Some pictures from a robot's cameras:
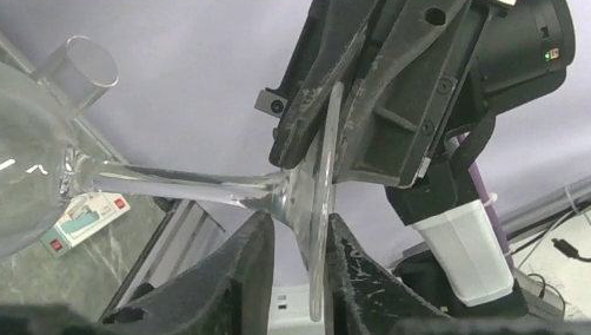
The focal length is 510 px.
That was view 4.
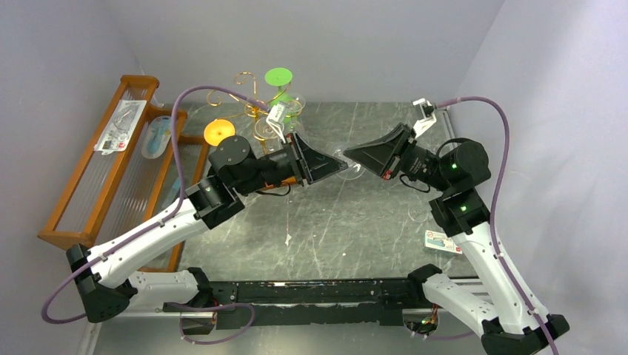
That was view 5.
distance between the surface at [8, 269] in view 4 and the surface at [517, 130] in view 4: 62 cm
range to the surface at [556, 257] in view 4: 73 cm
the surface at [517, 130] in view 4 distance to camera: 67 cm
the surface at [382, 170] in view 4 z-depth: 20 cm
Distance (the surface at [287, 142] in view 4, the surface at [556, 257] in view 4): 71 cm
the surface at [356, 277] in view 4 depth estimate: 9 cm
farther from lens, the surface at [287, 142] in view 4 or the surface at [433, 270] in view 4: the surface at [433, 270] in view 4
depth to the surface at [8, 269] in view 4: 53 cm
